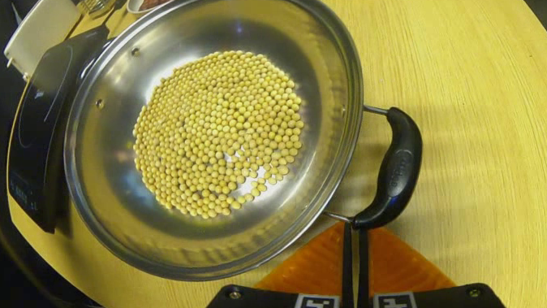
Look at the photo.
(1) From the camera, how far is the table at (502, 87)?
Solution: about 17 centimeters
(2) From the camera, how far is point (314, 300)?
Solution: about 7 centimeters
(3) From the camera, how far is point (475, 165)?
Solution: about 16 centimeters
(4) From the camera, how far is point (312, 266)?
Solution: about 10 centimeters
(5) From the camera, how far is point (484, 184)?
Solution: about 15 centimeters
(6) From the camera, how far is point (226, 34)?
Solution: about 24 centimeters
